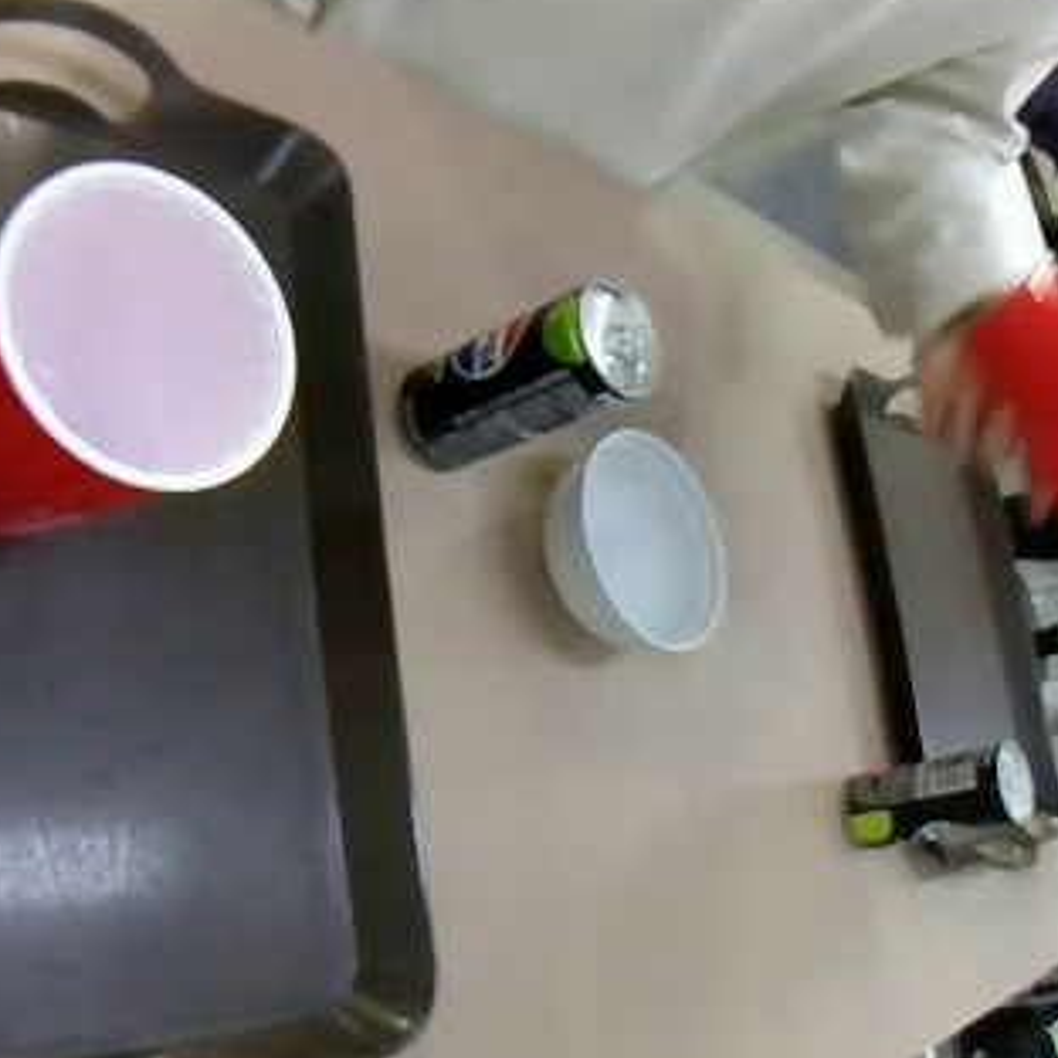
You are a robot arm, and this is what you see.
For a 8 centimeters opening, is the dark can at <571, 361> narrow enough? Answer yes or no. yes
Which one is less deep in the scene, the tray at <52, 805> or the small white bowl at <632, 530>? Tell me briefly. It looks like the tray is nearer.
Pick the farther one: the red cup at <120, 371> or the dark can at <571, 361>. Tell me briefly. The farther one is the dark can.
